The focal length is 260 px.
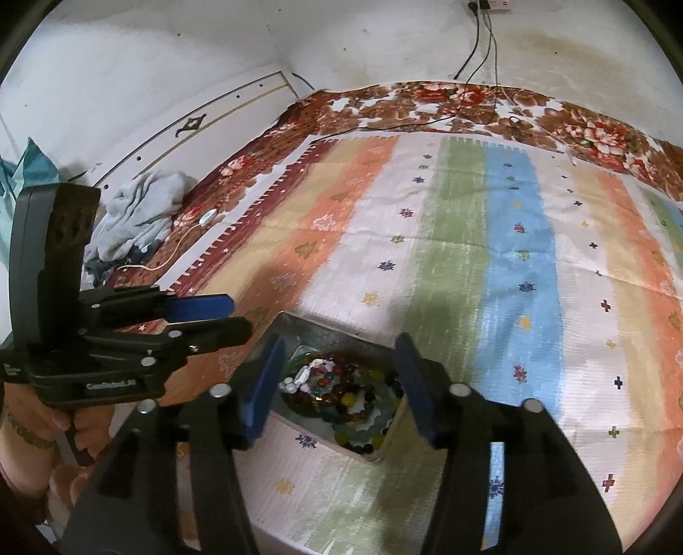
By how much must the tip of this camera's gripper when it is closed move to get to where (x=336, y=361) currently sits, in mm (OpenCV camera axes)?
(-7, 49, 125)

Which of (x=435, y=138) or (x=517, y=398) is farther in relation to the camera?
(x=435, y=138)

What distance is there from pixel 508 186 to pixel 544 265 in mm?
206

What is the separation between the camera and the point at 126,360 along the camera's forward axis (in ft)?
0.27

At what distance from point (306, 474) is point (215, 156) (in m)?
0.99

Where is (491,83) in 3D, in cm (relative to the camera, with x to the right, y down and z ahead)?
(57.5, -74.3, 67.5)

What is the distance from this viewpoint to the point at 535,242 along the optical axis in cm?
30.9

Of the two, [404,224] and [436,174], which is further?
[436,174]

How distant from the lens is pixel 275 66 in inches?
36.87

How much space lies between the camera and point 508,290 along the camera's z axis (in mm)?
277

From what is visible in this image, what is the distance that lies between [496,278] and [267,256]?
13.69 inches

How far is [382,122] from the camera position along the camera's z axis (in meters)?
0.73

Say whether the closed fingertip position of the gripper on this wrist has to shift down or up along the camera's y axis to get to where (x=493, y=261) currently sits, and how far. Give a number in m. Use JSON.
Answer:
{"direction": "up", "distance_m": 0.057}

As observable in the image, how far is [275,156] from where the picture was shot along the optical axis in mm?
721

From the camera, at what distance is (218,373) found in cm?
28.5

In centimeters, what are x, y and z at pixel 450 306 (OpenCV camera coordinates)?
(12.8, 3.5, 29.0)

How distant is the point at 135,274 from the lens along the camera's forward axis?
0.47 meters

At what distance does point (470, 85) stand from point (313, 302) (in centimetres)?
100.5

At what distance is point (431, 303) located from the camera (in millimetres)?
299

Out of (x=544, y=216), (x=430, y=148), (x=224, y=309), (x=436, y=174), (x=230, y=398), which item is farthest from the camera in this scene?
(x=430, y=148)

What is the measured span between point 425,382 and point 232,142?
106.6 centimetres

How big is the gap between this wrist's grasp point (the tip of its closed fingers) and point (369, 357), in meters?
0.12

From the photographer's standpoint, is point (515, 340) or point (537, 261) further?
point (537, 261)

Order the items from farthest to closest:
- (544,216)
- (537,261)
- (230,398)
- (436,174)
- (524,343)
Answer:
(436,174), (544,216), (537,261), (524,343), (230,398)

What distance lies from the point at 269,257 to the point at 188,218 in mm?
349

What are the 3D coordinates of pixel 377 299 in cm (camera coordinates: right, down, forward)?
(4.4, 2.8, 32.0)

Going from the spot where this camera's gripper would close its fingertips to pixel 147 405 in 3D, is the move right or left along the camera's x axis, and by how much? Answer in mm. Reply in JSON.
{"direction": "left", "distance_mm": 66}
